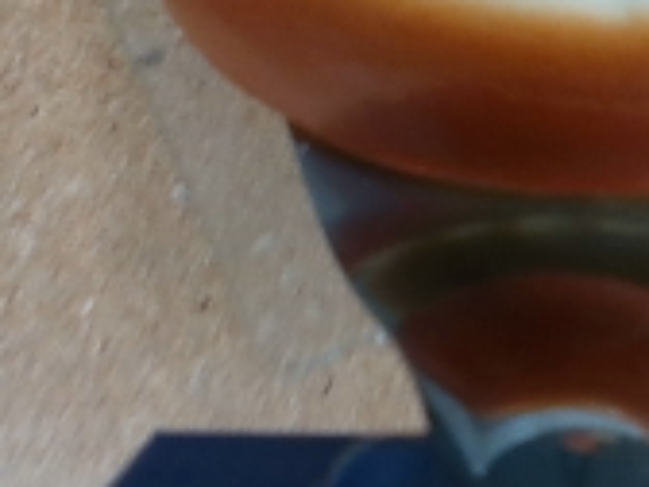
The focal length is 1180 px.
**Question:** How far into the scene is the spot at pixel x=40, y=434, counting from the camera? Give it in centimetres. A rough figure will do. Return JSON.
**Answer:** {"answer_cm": 27}

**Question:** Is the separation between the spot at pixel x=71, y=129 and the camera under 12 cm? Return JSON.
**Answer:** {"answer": false}

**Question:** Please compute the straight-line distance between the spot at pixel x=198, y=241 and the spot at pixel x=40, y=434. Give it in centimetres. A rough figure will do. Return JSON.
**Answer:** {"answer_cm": 6}

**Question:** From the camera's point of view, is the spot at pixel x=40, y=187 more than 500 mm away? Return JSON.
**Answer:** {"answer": false}

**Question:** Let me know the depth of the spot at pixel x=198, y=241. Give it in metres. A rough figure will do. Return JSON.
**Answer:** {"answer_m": 0.28}

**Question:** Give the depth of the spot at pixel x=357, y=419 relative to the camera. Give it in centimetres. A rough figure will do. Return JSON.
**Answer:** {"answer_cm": 27}

